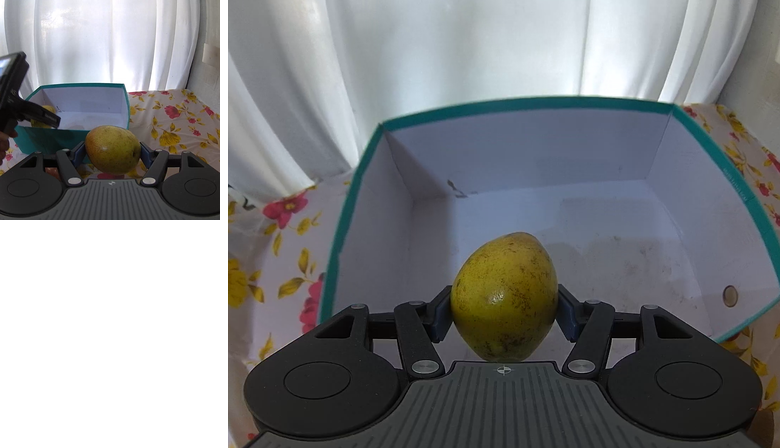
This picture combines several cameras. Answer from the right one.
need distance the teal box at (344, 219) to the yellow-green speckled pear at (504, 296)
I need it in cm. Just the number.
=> 10.8
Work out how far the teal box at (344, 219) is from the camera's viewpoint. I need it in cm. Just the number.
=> 14.0
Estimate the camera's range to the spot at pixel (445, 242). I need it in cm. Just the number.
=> 25.0
